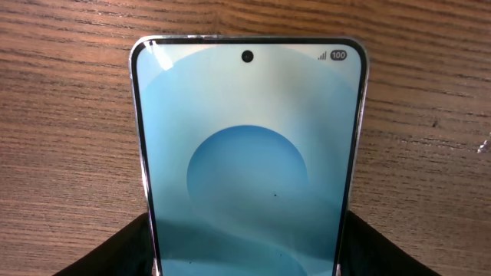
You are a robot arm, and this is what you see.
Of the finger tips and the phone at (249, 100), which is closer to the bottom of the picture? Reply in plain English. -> The finger tips are closer to the bottom edge than the phone at (249, 100).
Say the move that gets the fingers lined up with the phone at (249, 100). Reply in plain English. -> Go 0.2 centimetres to the right and 5.0 centimetres up.
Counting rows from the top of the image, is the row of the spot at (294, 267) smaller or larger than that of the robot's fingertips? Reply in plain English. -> The row number is larger for the spot at (294, 267).
